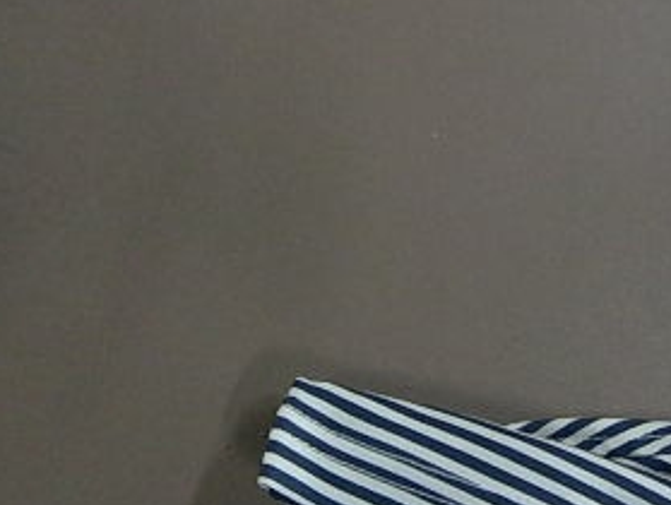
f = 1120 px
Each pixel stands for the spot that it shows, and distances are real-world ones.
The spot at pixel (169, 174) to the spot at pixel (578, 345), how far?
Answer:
12.7 cm.
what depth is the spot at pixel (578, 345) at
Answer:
32.5 cm.
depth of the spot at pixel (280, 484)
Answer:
29.2 cm.
